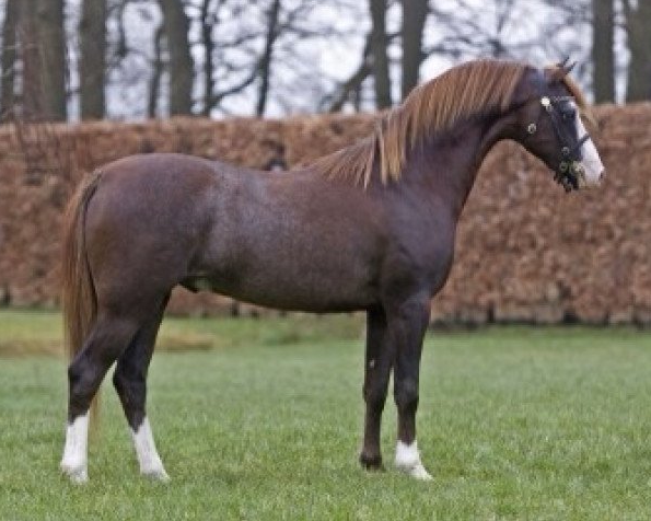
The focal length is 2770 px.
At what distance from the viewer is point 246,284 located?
49.0 ft

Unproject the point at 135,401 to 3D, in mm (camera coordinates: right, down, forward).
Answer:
(-1046, 772, 15211)

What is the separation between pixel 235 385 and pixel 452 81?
490 inches

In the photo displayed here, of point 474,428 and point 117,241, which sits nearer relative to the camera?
point 117,241

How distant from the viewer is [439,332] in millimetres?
42657

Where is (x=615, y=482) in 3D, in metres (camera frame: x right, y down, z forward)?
(1.54, 1.17, 14.67)

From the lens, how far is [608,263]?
4063 centimetres

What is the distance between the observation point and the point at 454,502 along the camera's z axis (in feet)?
43.0

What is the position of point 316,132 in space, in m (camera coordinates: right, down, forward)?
(-0.14, -1.98, 43.03)

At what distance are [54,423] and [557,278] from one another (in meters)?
21.2

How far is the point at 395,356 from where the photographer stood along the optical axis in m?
15.2

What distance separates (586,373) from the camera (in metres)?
29.7

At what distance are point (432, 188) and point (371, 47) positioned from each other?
47.3m

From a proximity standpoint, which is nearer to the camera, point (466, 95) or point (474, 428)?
point (466, 95)

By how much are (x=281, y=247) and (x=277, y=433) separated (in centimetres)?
421

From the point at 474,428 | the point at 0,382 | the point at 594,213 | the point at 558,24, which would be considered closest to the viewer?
the point at 474,428

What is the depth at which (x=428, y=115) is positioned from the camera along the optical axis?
15789 mm

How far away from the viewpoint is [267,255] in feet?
48.7

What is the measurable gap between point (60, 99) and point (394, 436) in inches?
1340

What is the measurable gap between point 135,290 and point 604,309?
26.9 m

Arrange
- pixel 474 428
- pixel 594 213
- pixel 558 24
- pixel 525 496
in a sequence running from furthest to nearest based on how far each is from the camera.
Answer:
pixel 558 24, pixel 594 213, pixel 474 428, pixel 525 496

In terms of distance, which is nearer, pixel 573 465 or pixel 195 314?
pixel 573 465

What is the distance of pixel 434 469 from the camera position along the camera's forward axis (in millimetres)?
16016
